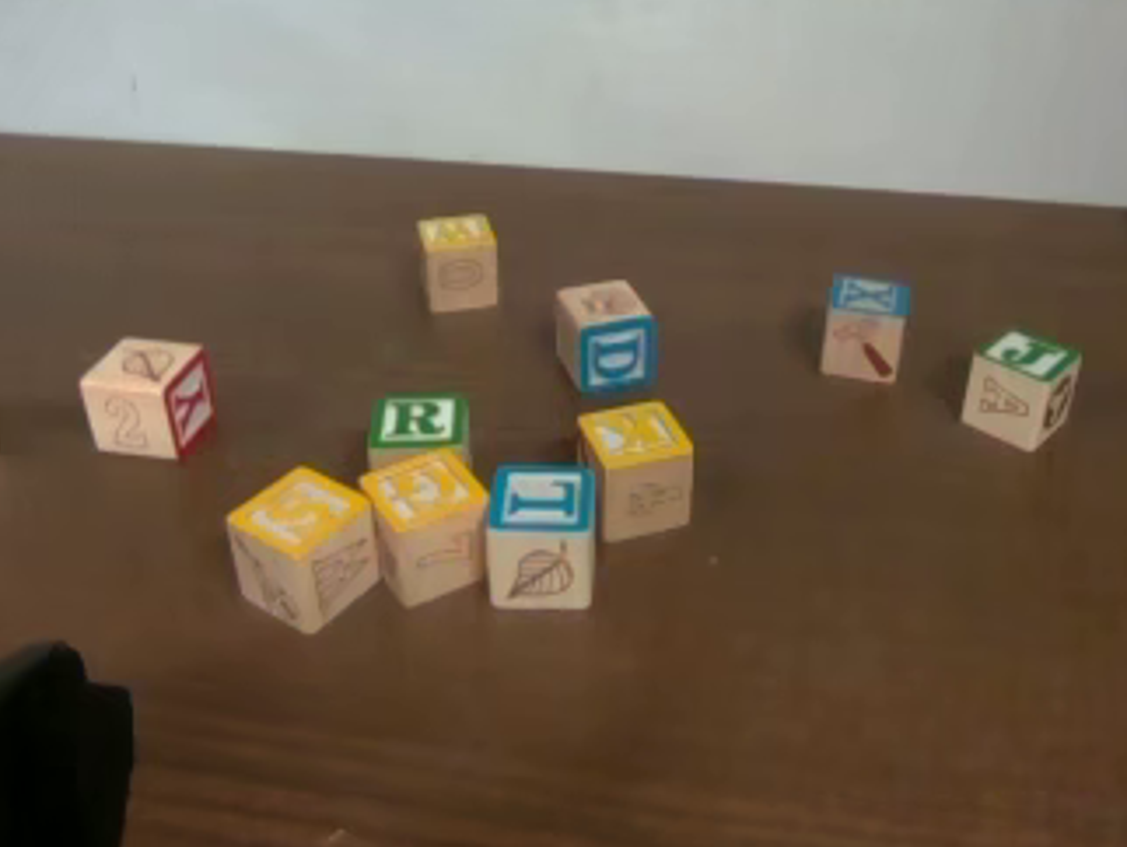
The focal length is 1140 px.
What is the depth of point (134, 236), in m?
0.558
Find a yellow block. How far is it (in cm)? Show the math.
Pixel: (302, 509)
Opposite edges: (257, 541), (341, 485)
Size in pixels = sqrt((341 - 257)^2 + (541 - 485)^2) = 101 px
Physical size: about 2.9 cm
Depth = focal length * physical size / size in pixels = 1140 * 2.9 / 101 = 32.7 cm
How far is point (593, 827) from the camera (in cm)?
27.9
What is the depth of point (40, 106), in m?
0.658
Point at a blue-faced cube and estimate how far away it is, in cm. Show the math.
Pixel: (544, 495)
Opposite edges: (540, 467), (540, 607)
Size in pixels = 607 - 467 = 140 px
Physical size: about 4.2 cm
Depth = focal length * physical size / size in pixels = 1140 * 4.2 / 140 = 34.2 cm
